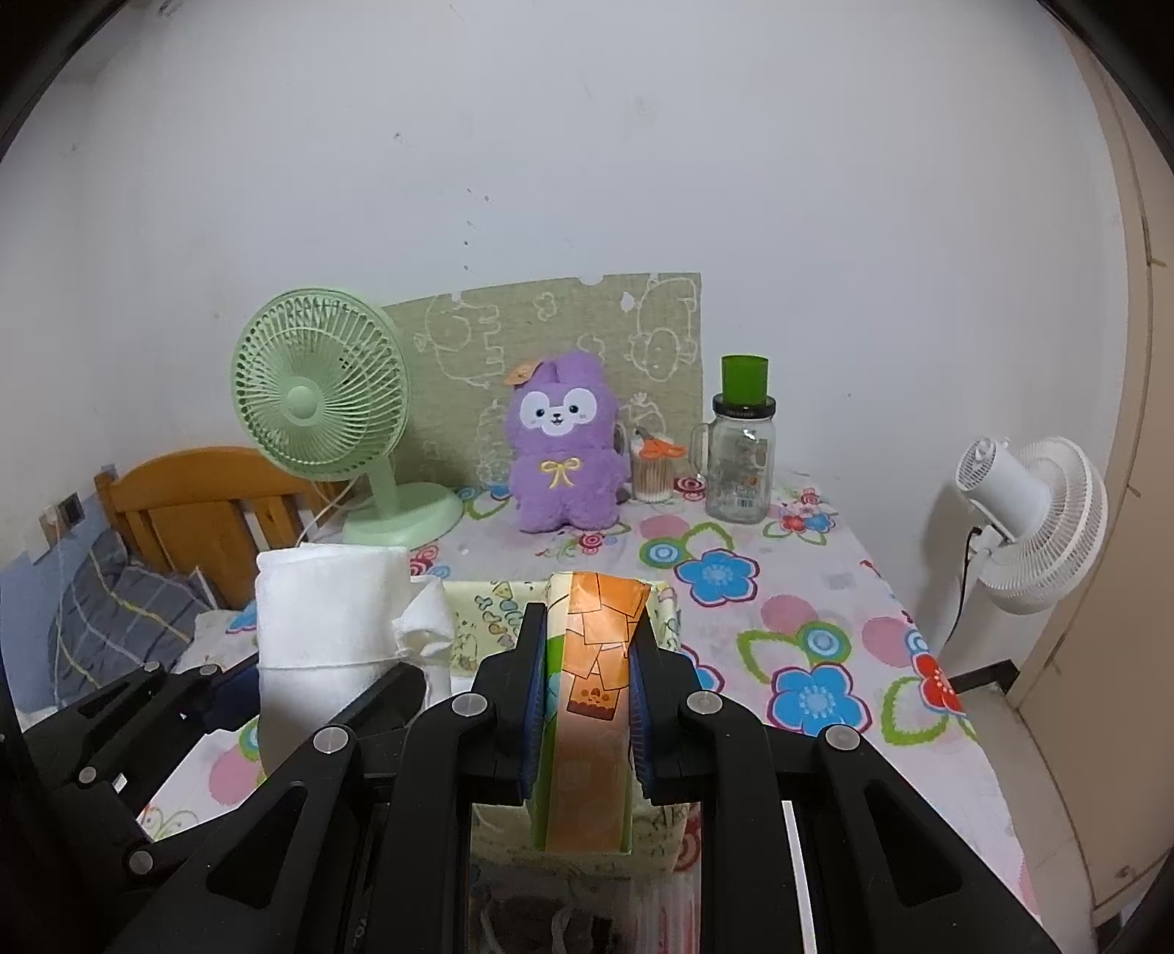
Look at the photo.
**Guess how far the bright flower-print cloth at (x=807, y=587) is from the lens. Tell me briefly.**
The bright flower-print cloth at (x=807, y=587) sits about 0.391 meters away.

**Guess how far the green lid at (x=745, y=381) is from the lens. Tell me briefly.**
About 0.441 meters from the camera.

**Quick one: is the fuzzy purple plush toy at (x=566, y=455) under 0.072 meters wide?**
no

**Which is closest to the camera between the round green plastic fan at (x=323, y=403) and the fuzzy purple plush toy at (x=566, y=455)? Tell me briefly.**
The round green plastic fan sits closer.

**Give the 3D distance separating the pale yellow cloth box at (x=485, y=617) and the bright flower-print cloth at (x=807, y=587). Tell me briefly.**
roughly 0.298 meters

